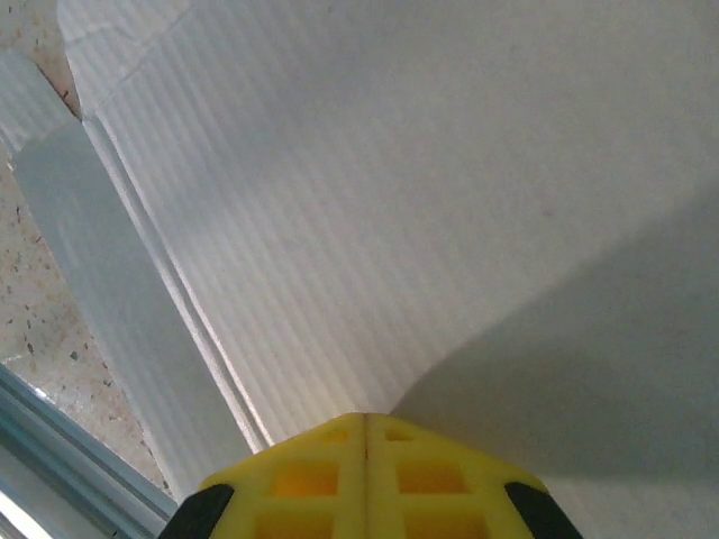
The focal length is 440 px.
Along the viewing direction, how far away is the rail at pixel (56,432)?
15.4 centimetres.
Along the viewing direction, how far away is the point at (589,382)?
8.1 centimetres.
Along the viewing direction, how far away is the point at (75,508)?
14.9 centimetres.
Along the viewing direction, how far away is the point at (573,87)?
7.7 centimetres.
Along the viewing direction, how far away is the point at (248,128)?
10.1 centimetres.
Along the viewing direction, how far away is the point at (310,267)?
9.9 centimetres.
